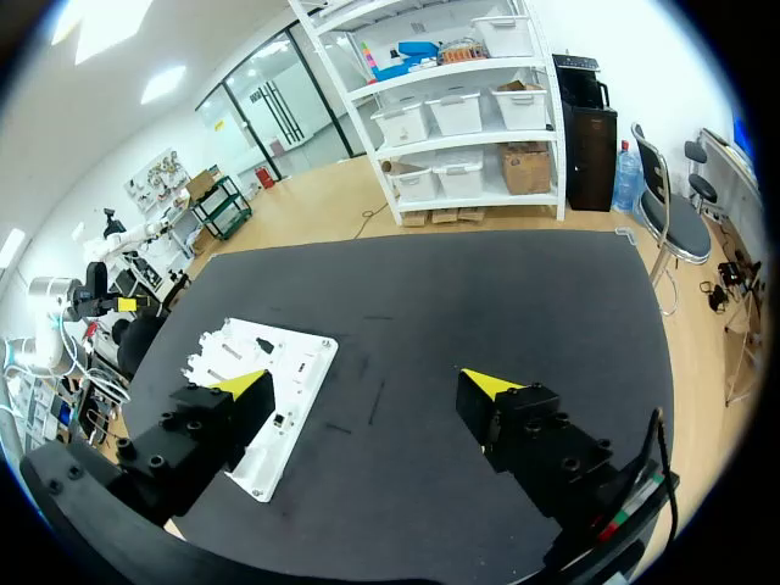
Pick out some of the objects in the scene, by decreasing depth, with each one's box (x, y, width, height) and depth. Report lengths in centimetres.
1. red fire extinguisher: [256, 167, 19, 22], 329.8 cm
2. cardboard box: [185, 171, 31, 30], 251.5 cm
3. cardboard box: [402, 211, 27, 16], 162.1 cm
4. cardboard box: [431, 208, 27, 16], 151.6 cm
5. cardboard box: [458, 207, 27, 15], 146.8 cm
6. white plastic bin: [389, 167, 50, 35], 145.2 cm
7. white storage shelf: [397, 151, 161, 62], 134.6 cm
8. white plastic bin: [434, 149, 50, 50], 128.4 cm
9. white plastic bin: [372, 98, 58, 48], 117.1 cm
10. cardboard box: [500, 141, 51, 54], 111.6 cm
11. white storage shelf: [377, 118, 180, 40], 104.4 cm
12. white plastic bin: [425, 87, 58, 49], 102.8 cm
13. white plastic bin: [491, 89, 56, 41], 86.6 cm
14. white pegboard: [183, 319, 155, 183], 35.3 cm

